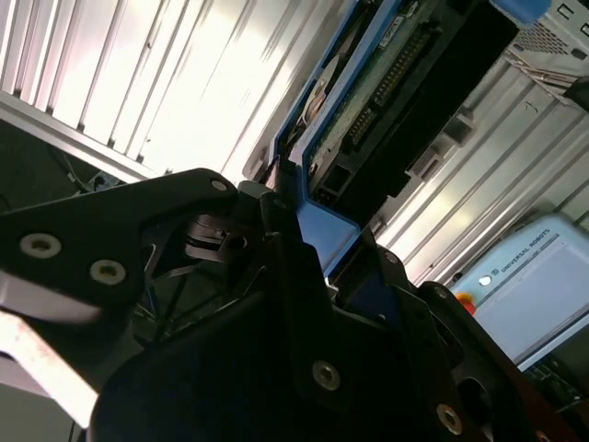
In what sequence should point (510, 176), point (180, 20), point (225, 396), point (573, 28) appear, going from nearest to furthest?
point (225, 396)
point (573, 28)
point (180, 20)
point (510, 176)

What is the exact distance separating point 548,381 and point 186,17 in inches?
84.49

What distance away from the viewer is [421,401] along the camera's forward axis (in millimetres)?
72

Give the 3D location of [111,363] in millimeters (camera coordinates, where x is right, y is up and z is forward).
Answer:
(-33, -26, 66)

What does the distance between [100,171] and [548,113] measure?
1394mm

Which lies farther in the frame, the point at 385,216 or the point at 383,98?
the point at 385,216

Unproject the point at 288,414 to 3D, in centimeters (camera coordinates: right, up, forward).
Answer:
(-0.1, -3.4, 6.3)

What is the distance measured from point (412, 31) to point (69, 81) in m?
0.46

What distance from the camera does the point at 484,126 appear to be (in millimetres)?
446

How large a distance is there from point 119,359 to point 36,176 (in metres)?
1.66

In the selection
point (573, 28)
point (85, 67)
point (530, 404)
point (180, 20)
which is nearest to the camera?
point (530, 404)

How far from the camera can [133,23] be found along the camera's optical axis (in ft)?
1.32

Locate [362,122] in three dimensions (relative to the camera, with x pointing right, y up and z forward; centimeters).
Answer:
(2.3, 3.3, 12.3)

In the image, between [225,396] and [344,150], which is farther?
[344,150]

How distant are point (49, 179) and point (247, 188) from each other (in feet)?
5.22

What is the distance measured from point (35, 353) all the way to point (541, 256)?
574mm

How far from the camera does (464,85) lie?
0.11 m

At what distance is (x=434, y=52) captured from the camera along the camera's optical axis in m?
0.11

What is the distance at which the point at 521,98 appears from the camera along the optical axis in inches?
16.87

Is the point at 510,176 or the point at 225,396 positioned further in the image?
the point at 510,176

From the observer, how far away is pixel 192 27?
1.320 ft

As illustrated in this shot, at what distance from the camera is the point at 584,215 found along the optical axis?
0.51 metres

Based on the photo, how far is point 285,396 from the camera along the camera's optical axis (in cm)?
6.6
